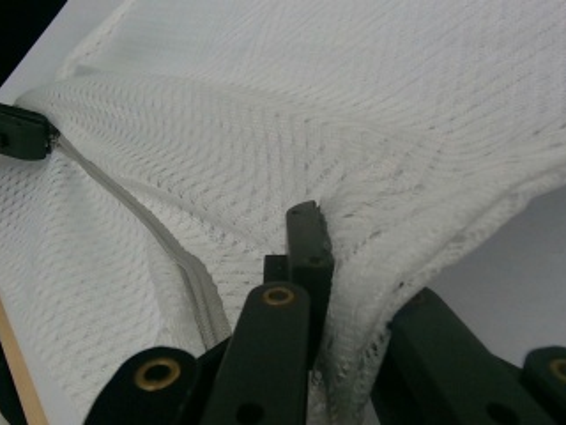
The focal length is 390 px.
what is distance of the spot at pixel (142,165) to the camera
[A] 10 cm
[B] 41 cm
[C] 20 cm
[D] 5 cm
C
Along the viewing direction, how far away is the spot at pixel (370,321)?
[A] 14 cm
[B] 7 cm
B
Looking at this photo, would you say the spot at pixel (243,247) is nearer to the camera than the spot at pixel (115,277)?
[A] No
[B] Yes
B
Looking at this photo, what's the depth of the spot at pixel (186,20)?
[A] 27 cm
[B] 17 cm
A
In three-dimensional space, how far apart are the spot at pixel (186,20) and the spot at pixel (115,277)?
[A] 78 cm
[B] 19 cm
[C] 38 cm
[D] 159 cm
B
Please determine how far apart the spot at pixel (142,165) and the spot at pixel (243,247) are.
[A] 8 cm
[B] 12 cm
[C] 19 cm
A
Identify the one closer to the camera: the spot at pixel (397,326) or the spot at pixel (188,36).
[A] the spot at pixel (397,326)
[B] the spot at pixel (188,36)
A
Please compute the straight-line distance between the spot at pixel (188,36) and the spot at pixel (370,321).
[A] 80 cm
[B] 25 cm
[C] 37 cm
[D] 54 cm
B
